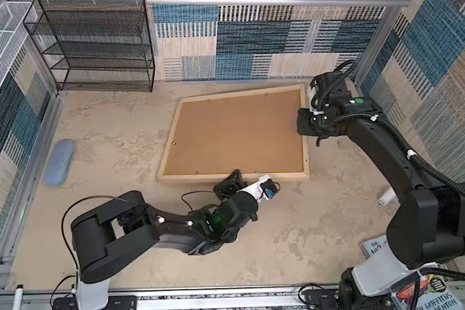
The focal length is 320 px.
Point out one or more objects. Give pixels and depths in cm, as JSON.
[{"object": "black wire mesh shelf", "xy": [89, 42], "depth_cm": 112.1}]
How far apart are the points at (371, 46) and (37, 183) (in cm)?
121.2
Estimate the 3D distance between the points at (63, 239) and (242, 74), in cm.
93.8
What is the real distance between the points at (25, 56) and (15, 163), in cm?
35.9
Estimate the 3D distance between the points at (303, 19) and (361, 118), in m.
0.60
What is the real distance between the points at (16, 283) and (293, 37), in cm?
112.0
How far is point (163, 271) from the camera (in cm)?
80.9
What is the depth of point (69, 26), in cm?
106.2
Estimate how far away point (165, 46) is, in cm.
115.2
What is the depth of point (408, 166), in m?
0.50
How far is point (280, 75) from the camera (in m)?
1.27
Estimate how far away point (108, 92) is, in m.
1.22
